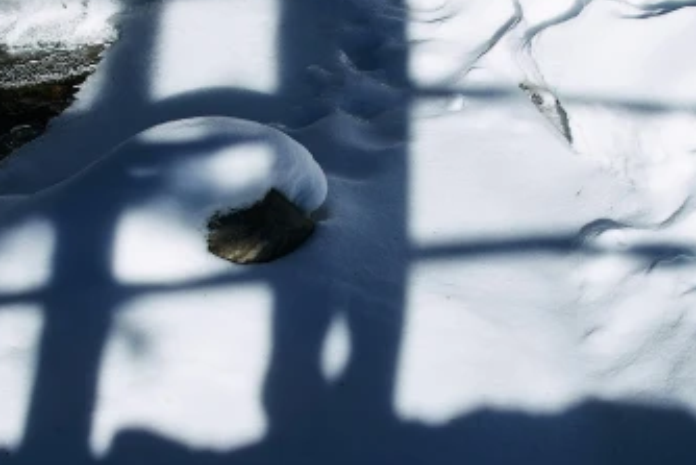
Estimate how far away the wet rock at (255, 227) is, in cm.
242.0
